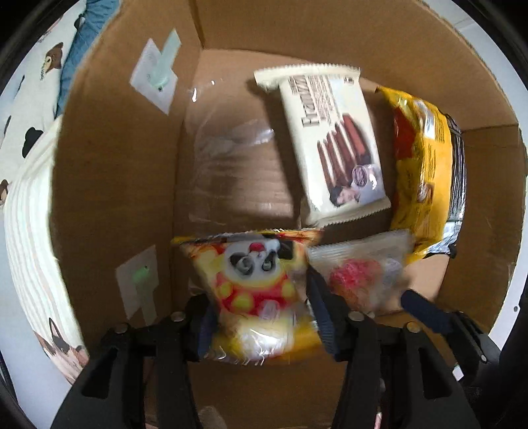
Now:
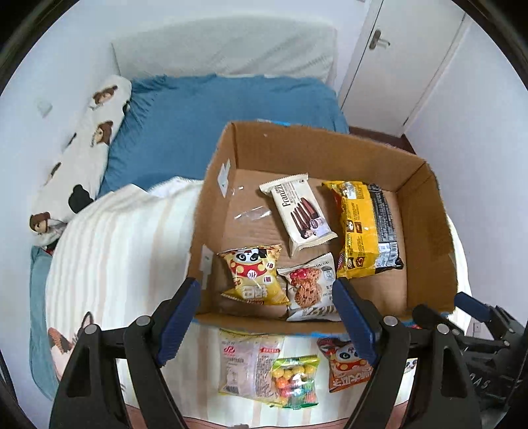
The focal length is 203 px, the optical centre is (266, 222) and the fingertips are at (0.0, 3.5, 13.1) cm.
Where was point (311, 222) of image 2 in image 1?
[354, 171]
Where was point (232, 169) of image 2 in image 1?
[187, 49]
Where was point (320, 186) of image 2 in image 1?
[373, 93]
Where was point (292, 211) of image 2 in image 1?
[322, 140]
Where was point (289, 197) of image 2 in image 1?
[319, 107]
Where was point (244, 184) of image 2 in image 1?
[220, 75]
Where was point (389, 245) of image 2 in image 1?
[454, 226]
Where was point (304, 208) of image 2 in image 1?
[347, 139]
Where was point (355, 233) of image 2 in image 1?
[426, 204]
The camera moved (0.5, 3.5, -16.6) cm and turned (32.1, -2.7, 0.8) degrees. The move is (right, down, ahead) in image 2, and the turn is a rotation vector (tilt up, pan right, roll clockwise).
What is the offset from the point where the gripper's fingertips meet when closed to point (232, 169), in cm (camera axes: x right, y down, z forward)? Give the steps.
In image 1: (187, 49)
Lens distortion: too large to triangulate
Depth by eye ≈ 31.1 cm
Right of the camera ≈ -5.4 cm
Down from the camera ≈ -8.5 cm
From the fingertips = (right, down, depth) - fingertips = (-5.4, -8.5, 31.1) - (0.0, 3.5, 13.1) = (-5.4, -12.0, 18.0) cm
Between the fingers? no
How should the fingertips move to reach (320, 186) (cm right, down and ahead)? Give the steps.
In image 1: (373, 93)
Lens distortion: too large to triangulate
Depth by eye ≈ 33.6 cm
Right of the camera ≈ 9.4 cm
Down from the camera ≈ -6.2 cm
From the fingertips = (right, down, depth) - fingertips = (9.4, -6.2, 33.6) - (0.0, 3.5, 13.1) = (9.4, -9.7, 20.5) cm
Between the fingers? no
